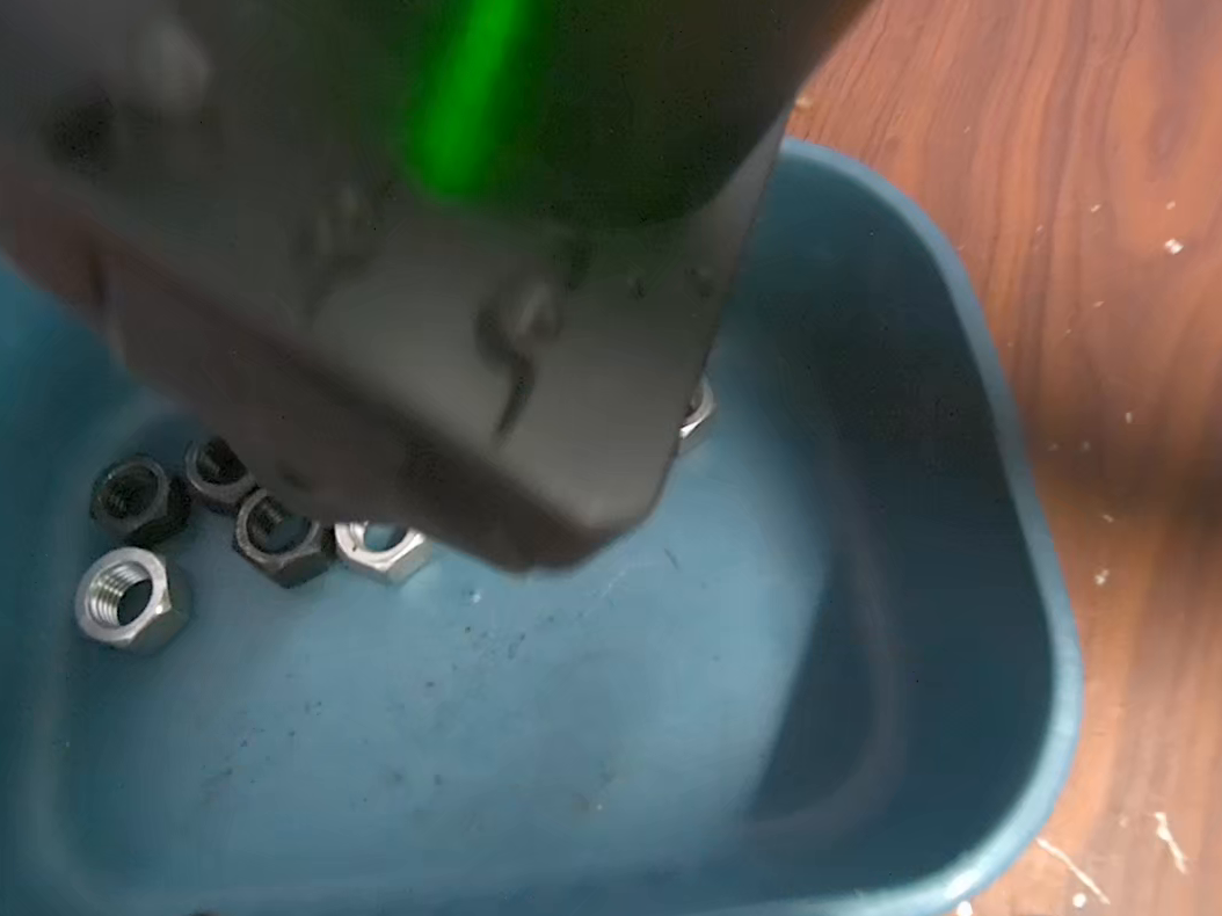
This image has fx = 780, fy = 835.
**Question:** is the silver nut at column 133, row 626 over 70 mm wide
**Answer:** No

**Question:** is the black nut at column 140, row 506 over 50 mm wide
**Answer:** No

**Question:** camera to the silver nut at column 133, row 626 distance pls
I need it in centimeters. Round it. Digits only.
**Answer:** 20

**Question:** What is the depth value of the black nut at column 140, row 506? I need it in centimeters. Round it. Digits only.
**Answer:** 22

